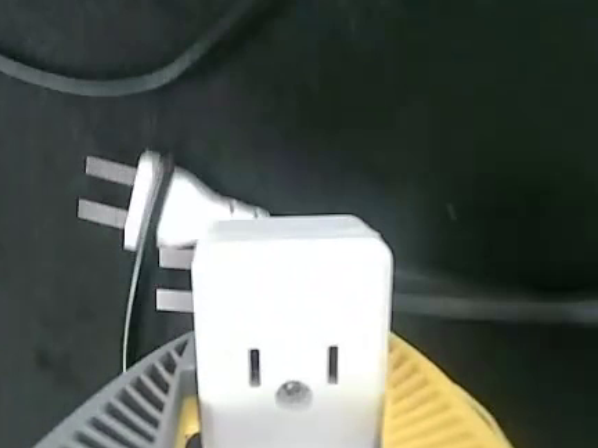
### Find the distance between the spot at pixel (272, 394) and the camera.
around 10.5 cm

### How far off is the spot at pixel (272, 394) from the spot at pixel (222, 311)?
around 1.8 cm

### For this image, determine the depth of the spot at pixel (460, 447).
around 9.2 cm

